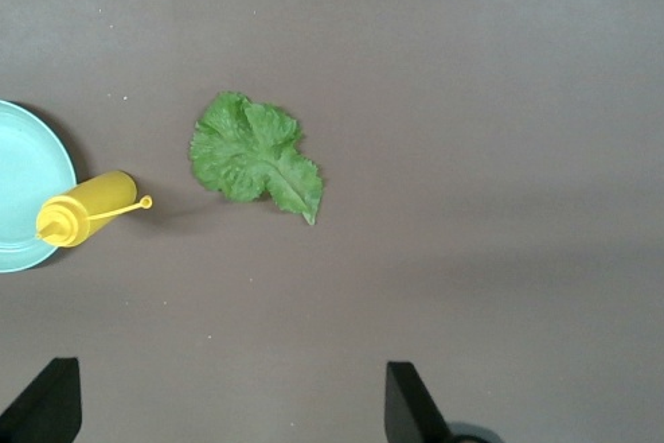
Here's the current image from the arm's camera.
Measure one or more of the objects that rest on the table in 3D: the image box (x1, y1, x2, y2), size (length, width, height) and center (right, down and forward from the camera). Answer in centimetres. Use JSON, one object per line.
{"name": "green lettuce leaf", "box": [190, 92, 324, 225], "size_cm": [15.2, 10.7, 2.6], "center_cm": [-7.5, -7.1, 55.5]}

